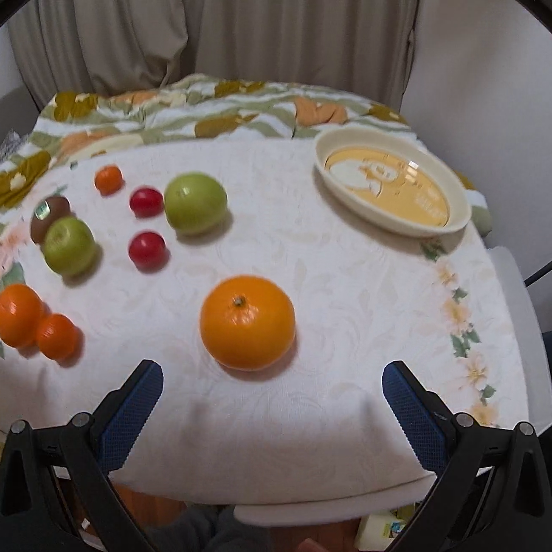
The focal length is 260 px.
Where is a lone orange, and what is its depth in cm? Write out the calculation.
Pixel: (247, 321)
Edges: (247, 274), (247, 371)
Apparent span = 371 - 274 = 97 px
Actual span ≈ 5.6 cm
Depth = focal length * actual span / apparent span = 260 * 5.6 / 97 = 15.0 cm
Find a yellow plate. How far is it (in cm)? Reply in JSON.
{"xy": [457, 221], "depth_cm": 21.7}
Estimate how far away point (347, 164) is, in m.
0.285
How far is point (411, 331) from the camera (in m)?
0.185
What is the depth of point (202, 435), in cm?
14.3
